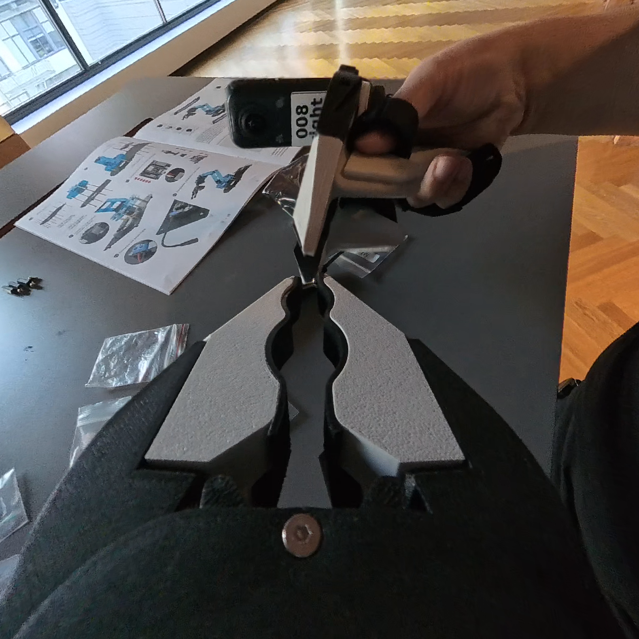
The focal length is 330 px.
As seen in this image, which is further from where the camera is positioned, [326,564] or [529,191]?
[529,191]

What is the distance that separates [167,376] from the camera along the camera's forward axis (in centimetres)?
8.3

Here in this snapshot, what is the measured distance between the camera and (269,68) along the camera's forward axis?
3342 millimetres

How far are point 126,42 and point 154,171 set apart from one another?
435.9 cm

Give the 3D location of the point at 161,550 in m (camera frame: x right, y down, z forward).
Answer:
(-0.024, 0.034, 0.049)

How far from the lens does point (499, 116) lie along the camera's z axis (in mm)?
211

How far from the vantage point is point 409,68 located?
9.335 ft

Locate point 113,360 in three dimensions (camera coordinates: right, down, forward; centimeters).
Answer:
(-16.7, 3.2, 26.1)

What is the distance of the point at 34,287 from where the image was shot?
12.72 inches

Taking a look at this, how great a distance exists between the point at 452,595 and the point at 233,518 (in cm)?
3.3

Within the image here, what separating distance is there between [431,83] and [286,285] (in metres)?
0.16

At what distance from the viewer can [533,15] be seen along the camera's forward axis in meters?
3.11

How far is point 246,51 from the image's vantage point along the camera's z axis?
148.40 inches

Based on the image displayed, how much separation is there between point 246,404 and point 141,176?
1.406 feet

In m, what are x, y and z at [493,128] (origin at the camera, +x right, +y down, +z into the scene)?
(0.114, -0.126, 0.212)

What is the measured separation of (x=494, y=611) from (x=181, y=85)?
2.520 ft

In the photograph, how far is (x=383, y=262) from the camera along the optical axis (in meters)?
0.28

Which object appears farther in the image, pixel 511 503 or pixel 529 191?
pixel 529 191

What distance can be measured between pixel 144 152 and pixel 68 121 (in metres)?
3.45

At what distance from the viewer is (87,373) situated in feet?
0.84
